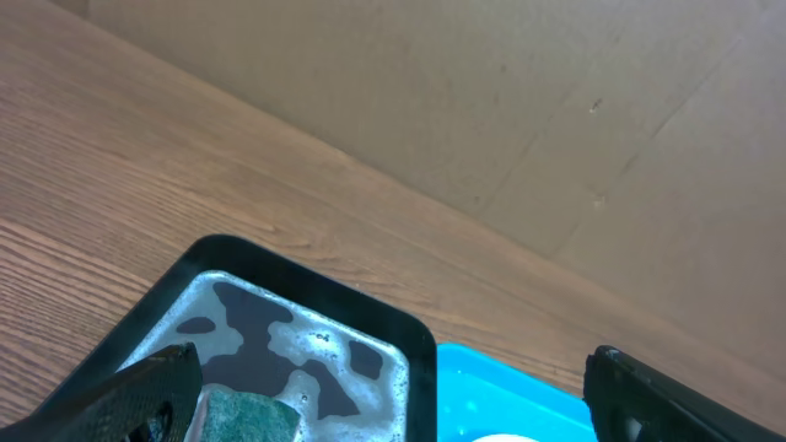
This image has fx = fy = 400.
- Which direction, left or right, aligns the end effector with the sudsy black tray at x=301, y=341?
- For the sudsy black tray at x=301, y=341, it's left.
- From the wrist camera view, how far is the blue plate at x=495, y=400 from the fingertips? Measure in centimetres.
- The fingertips are 28.3 centimeters from the blue plate at x=495, y=400.
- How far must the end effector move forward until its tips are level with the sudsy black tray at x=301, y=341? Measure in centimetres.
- About 14.6 centimeters, forward only.
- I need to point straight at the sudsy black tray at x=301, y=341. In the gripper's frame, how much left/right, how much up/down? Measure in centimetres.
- To center the sudsy black tray at x=301, y=341 on the tool axis, the gripper moves 6.6 centimeters to the left and 12.9 centimeters down.
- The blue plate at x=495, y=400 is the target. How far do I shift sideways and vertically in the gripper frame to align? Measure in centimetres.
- In the gripper's own frame, pointing the fingers straight at the blue plate at x=495, y=400 calls for a shift of 8.6 centimeters to the right and 21.3 centimeters down.
